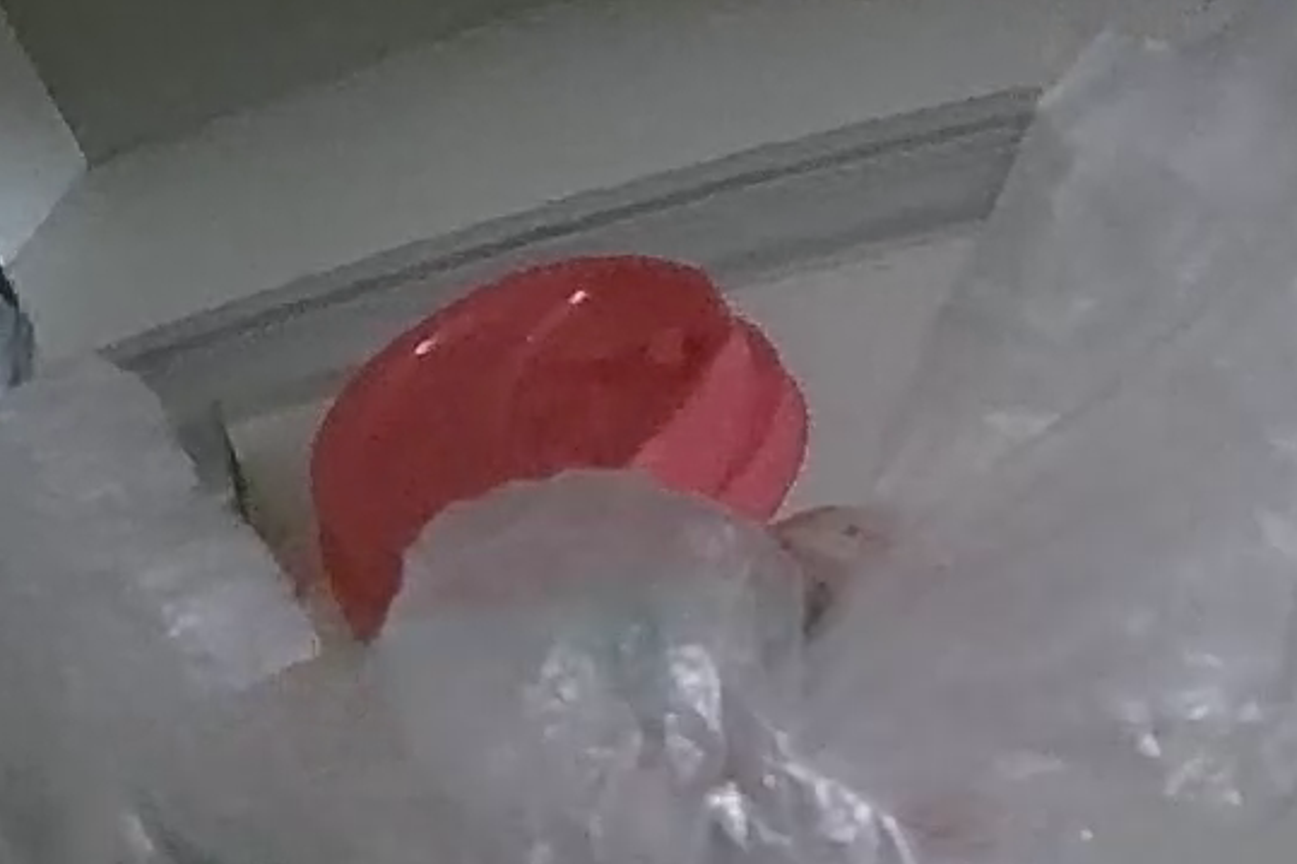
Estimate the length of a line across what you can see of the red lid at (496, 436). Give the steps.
Physical size ≈ 7.9 cm
Edges: (311, 491), (778, 354)
Size in pixels = √((778 − 311)² + (491 − 354)²) = 487 px
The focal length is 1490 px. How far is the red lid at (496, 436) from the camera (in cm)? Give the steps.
Distance from the camera = focal length × physical size ÷ size in pixels = 1490 × 7.9 ÷ 487 = 24.2 cm
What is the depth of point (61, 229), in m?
0.436
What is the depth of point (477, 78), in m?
0.402
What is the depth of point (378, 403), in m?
0.246
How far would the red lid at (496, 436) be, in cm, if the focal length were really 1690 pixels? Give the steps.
Distance from the camera = focal length × physical size ÷ size in pixels = 1690 × 7.9 ÷ 487 = 27.4 cm
